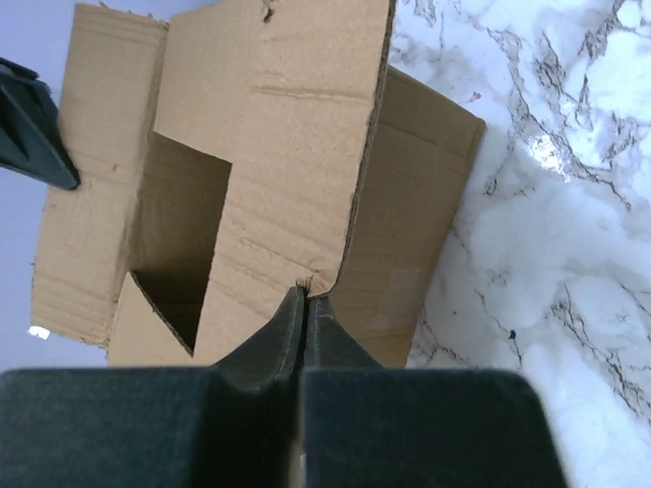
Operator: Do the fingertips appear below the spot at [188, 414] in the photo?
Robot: No.
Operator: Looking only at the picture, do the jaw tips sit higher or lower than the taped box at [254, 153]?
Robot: The jaw tips are lower in the picture.
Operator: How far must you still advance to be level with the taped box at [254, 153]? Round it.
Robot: Around 6 cm to go.
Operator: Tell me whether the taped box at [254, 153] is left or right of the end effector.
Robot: Left, I think.
